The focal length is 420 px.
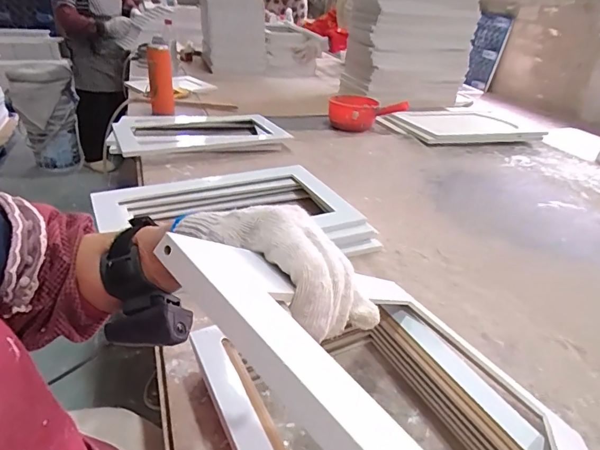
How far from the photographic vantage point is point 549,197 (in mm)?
1009

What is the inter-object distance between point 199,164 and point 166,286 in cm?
70.9

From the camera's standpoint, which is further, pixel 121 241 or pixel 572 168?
pixel 572 168

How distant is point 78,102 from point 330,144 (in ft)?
6.695

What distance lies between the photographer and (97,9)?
2.429 metres

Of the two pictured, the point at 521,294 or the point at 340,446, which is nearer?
the point at 340,446

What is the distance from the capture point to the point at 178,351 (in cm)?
52.5

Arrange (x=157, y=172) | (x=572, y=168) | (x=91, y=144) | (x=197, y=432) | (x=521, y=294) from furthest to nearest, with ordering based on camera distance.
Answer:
(x=91, y=144) > (x=572, y=168) > (x=157, y=172) > (x=521, y=294) > (x=197, y=432)

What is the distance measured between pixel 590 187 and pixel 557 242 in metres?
0.366

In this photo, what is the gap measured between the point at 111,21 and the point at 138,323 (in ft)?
8.436

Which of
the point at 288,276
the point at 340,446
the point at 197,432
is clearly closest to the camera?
the point at 340,446

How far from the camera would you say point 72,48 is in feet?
8.113

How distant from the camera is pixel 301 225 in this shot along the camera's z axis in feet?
0.880

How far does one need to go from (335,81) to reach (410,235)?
4.512 ft

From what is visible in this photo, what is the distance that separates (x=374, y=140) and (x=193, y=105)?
0.638m

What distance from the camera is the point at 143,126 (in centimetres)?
123.4

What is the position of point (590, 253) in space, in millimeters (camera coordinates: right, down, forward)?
(556, 54, 811)

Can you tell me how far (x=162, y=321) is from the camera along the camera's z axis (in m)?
0.330

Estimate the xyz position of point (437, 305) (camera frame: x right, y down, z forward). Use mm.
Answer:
(209, 123, 644)

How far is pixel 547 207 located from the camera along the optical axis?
0.957 metres

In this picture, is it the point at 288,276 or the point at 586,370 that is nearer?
the point at 288,276

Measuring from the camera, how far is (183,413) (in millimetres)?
456

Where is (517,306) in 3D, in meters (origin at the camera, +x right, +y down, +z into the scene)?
(0.332, 0.125, 0.646)
